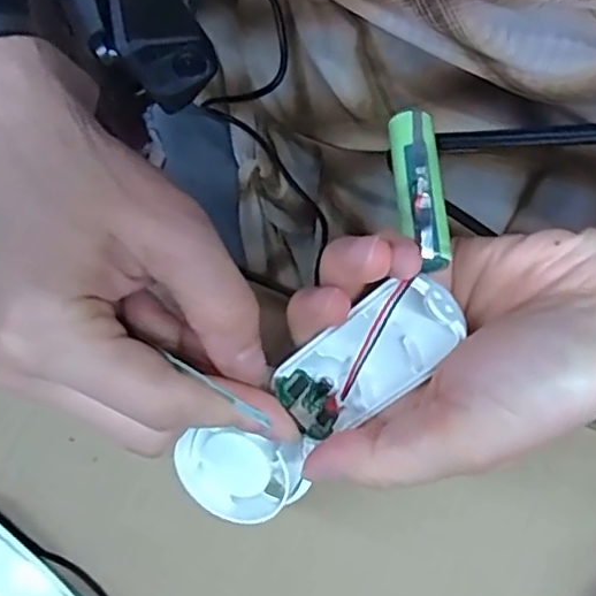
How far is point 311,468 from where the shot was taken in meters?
0.197

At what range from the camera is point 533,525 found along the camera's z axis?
25.6 centimetres

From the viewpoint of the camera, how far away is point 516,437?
165mm

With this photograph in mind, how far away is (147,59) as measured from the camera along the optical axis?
23.9 centimetres

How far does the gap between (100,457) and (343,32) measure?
0.778ft

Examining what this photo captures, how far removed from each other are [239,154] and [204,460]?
265mm

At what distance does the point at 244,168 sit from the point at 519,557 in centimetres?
29.4

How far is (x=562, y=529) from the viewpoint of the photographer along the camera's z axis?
0.829 ft

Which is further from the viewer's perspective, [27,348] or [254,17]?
[254,17]

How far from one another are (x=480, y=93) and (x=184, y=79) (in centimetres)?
15.2

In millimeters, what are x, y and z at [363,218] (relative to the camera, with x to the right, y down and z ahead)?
(41, -50, 405)

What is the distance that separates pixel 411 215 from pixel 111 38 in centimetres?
13.4

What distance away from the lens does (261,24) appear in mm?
405

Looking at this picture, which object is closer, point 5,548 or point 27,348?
point 27,348

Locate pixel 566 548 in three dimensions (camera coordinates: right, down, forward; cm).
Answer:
(10.4, 9.7, 25.0)

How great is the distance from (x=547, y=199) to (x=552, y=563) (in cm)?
20.4

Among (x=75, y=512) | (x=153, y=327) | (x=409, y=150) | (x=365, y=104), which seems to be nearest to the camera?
(x=409, y=150)

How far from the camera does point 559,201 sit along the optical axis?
369 mm

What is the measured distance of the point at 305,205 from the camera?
442mm

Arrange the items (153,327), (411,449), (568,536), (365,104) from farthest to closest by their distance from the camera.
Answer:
(365,104), (568,536), (153,327), (411,449)

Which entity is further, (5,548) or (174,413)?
(5,548)

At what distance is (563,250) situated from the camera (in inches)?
7.17

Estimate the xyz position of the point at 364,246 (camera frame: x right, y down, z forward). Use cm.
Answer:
(1.8, -1.4, 17.6)
